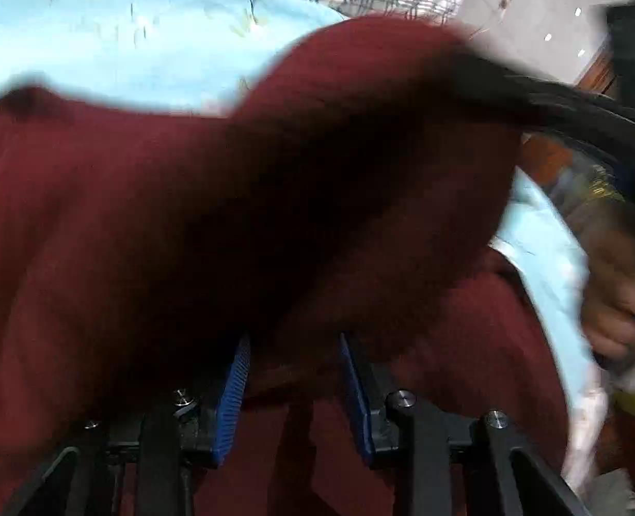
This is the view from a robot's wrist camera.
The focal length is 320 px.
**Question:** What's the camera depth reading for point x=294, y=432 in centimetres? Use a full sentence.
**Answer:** The distance between the lens and point x=294, y=432 is 12cm.

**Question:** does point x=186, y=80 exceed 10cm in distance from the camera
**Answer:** yep

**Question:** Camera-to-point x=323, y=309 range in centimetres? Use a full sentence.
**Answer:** The estimated depth of point x=323, y=309 from the camera is 11cm.

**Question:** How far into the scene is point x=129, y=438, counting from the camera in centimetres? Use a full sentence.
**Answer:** The distance between the lens and point x=129, y=438 is 6cm.

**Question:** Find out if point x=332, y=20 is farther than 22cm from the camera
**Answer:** yep

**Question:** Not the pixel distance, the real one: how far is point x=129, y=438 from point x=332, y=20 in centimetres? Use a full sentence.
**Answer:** Point x=129, y=438 and point x=332, y=20 sit about 59cm from each other.

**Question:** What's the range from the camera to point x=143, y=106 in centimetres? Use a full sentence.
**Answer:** From the viewpoint of this photo, point x=143, y=106 is 21cm away.

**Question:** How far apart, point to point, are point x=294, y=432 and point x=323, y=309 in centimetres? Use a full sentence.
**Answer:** Point x=294, y=432 and point x=323, y=309 sit about 6cm from each other.

